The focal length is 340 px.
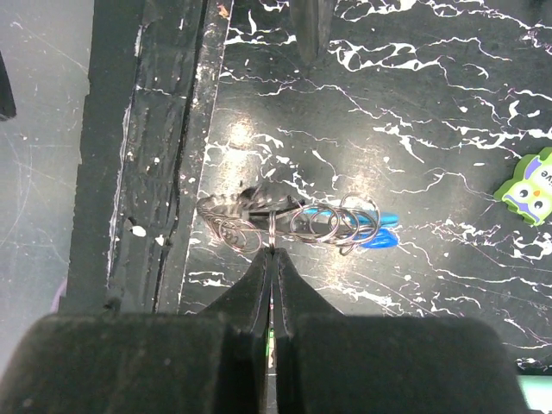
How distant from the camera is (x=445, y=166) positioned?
1.171 feet

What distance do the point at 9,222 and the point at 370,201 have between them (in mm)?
452

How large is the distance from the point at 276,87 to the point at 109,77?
19.2 centimetres

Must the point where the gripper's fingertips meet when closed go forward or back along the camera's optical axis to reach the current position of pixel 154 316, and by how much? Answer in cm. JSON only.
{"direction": "back", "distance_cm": 11.7}

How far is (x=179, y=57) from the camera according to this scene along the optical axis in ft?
1.22

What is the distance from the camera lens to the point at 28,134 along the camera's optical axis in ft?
1.33

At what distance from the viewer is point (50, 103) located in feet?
1.29

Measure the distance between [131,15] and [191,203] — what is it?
0.22 metres

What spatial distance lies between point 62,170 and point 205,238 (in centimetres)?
19.5

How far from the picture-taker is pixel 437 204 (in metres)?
0.36

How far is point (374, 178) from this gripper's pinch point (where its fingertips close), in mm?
250

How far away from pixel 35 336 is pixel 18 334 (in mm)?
570

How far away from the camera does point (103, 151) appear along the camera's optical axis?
397 mm

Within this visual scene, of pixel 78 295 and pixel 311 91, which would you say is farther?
pixel 78 295

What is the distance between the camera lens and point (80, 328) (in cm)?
3.2

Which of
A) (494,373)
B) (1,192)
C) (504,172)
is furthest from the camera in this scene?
(1,192)

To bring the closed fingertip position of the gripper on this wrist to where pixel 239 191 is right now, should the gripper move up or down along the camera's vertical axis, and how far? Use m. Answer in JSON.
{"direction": "up", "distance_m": 0.041}

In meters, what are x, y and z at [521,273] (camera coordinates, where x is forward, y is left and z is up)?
(0.369, -0.270, -0.070)

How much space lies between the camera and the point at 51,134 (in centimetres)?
40.1

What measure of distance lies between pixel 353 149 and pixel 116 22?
0.29 meters

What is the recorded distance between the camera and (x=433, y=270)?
379 millimetres

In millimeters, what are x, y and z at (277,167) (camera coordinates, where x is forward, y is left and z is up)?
(378, -1, 48)

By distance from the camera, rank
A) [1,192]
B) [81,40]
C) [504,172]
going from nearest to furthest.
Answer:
[504,172] → [81,40] → [1,192]

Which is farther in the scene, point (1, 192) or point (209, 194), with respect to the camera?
point (1, 192)

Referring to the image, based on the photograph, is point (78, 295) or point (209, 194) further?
point (78, 295)

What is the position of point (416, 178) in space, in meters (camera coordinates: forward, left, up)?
(0.363, -0.150, 0.034)

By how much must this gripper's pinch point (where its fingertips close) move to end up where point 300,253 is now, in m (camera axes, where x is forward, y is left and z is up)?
(0.244, -0.029, -0.030)
